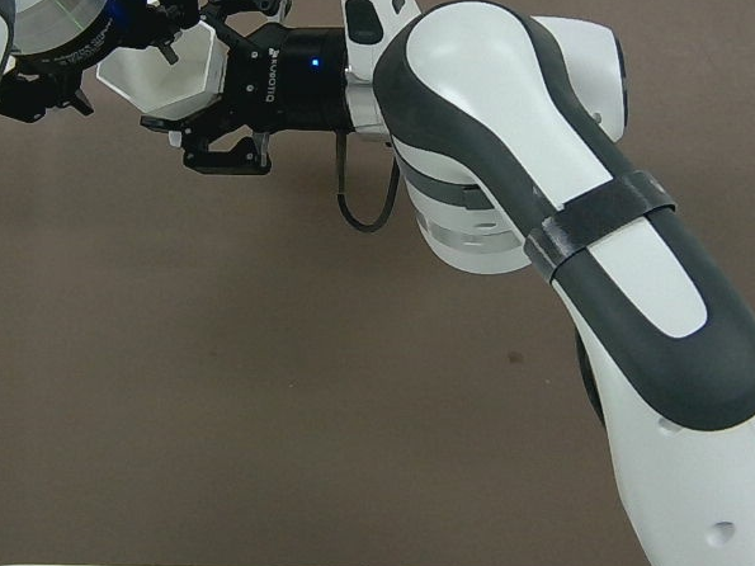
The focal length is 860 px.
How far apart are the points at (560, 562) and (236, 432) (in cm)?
33.1
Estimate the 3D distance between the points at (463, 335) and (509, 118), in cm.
46.2
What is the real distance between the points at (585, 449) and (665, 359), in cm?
52.1
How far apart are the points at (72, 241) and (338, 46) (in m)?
0.402
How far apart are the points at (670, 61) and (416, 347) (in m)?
0.378
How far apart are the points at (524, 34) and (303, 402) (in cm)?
51.2
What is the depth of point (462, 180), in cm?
46.1
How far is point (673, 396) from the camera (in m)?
0.353
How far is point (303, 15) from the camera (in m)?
0.865
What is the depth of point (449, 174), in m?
0.458
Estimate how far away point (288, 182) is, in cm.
85.0
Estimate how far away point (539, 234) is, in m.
0.391
